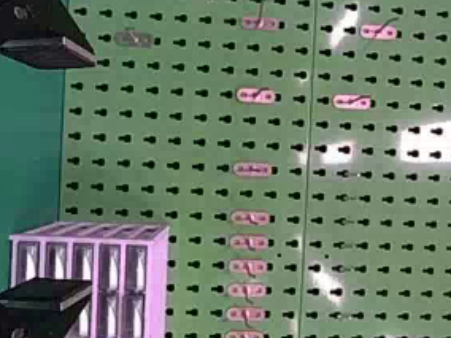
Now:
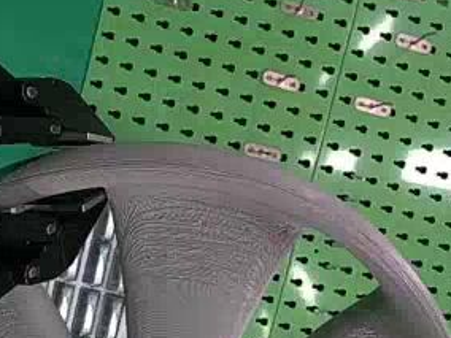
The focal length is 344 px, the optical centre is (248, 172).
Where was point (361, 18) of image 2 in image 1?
[321, 18]
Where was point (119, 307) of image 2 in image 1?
out of view
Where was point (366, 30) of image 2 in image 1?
[329, 29]
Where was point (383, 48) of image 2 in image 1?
[350, 42]
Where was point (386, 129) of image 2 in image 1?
[370, 121]
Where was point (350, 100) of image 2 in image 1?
[328, 100]
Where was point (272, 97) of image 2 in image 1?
[250, 113]
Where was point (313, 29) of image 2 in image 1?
[277, 38]
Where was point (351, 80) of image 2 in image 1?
[325, 80]
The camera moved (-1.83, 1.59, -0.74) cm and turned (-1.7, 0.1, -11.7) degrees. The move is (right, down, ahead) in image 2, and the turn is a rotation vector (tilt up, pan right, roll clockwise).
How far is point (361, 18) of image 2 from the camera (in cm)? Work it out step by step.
Same point in image 1: (321, 18)
Lens distortion: small
Without the rotation = (321, 18) rotated by (1.7, -0.1, 11.7) degrees = (352, 24)
Disparity in x = 352 − 361 = -9 px, too small to triangulate
Depth by eye ≈ 69.5 cm
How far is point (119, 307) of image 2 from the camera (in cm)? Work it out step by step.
Same point in image 1: out of view, so can't triangulate
Depth by eye ≈ 55.2 cm
